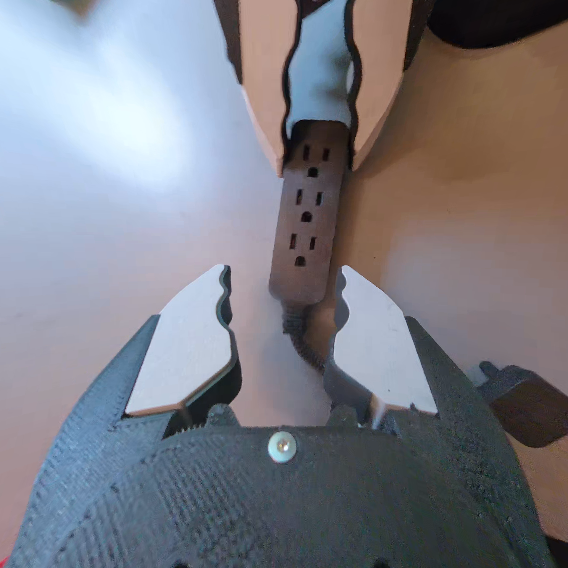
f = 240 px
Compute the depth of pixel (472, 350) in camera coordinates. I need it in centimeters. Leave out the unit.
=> 16.6
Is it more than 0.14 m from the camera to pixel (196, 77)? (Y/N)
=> Y
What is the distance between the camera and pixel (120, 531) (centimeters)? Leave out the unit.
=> 3.9
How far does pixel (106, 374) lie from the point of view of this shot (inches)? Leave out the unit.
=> 2.7
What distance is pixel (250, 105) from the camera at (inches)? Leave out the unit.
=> 5.2
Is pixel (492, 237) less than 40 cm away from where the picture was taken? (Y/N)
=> Y
